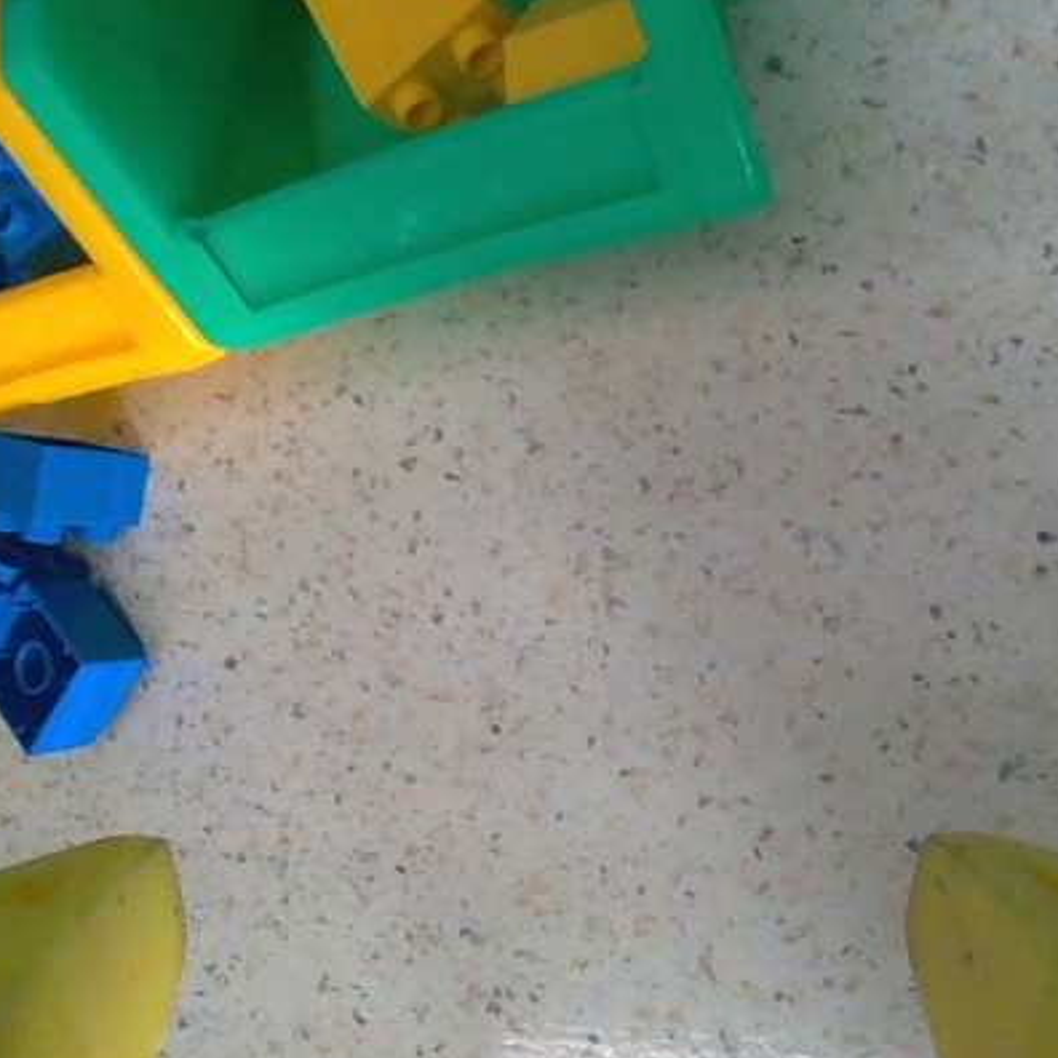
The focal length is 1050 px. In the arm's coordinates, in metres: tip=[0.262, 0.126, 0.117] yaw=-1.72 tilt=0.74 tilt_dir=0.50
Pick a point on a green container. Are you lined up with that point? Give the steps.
Green container: pixel (471, 249)
Where the gripper would land if lowered vertically: (834, 749)
Offset right in the image ≈ -0.053 m
Offset up in the image ≈ 0.090 m
Image right, in the arm's axes = (cos(yaw), sin(yaw)) = (cos(-1.72), sin(-1.72)) = (-0.149, -0.989)
Image up, in the arm's axes = (-sin(yaw), cos(yaw)) = (0.989, -0.149)
Move = offset right × image right + offset up × image up = -0.053 × (-0.149, -0.989) + 0.090 × (0.989, -0.149) = (0.097, 0.039) m
New position = tip + move = (0.262, 0.126) + (0.097, 0.039) = (0.359, 0.165) m
Distance to move = √(0.097² + 0.039²) = 0.105 m
Lined up (within 0.02 m)? 0.105 ≥ 0.02, so no
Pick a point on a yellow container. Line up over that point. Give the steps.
Yellow container: pixel (17, 356)
Where the gripper would land if lowered vertically: (834, 749)
Offset right in the image ≈ -0.174 m
Offset up in the image ≈ 0.085 m
Image right, in the arm's axes = (cos(yaw), sin(yaw)) = (cos(-1.72), sin(-1.72)) = (-0.149, -0.989)
Image up, in the arm's axes = (-sin(yaw), cos(yaw)) = (0.989, -0.149)
Move = offset right × image right + offset up × image up = -0.174 × (-0.149, -0.989) + 0.085 × (0.989, -0.149) = (0.110, 0.159) m
New position = tip + move = (0.262, 0.126) + (0.110, 0.159) = (0.372, 0.285) m
Distance to move = √(0.110² + 0.159²) = 0.193 m
Lined up already (within 0.02 m)? 0.193 ≥ 0.02, so no
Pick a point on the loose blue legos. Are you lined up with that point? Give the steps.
Loose blue legos: pixel (30, 597)
Where the gripper would land if lowered vertically: (834, 749)
Offset right in the image ≈ -0.194 m
Offset up in the image ≈ 0.030 m
Image right, in the arm's axes = (cos(yaw), sin(yaw)) = (cos(-1.72), sin(-1.72)) = (-0.149, -0.989)
Image up, in the arm's axes = (-sin(yaw), cos(yaw)) = (0.989, -0.149)
Move = offset right × image right + offset up × image up = -0.194 × (-0.149, -0.989) + 0.030 × (0.989, -0.149) = (0.059, 0.187) m
New position = tip + move = (0.262, 0.126) + (0.059, 0.187) = (0.321, 0.313) m
Distance to move = √(0.059² + 0.187²) = 0.196 m
Lined up (within 0.02 m)? 0.196 ≥ 0.02, so no
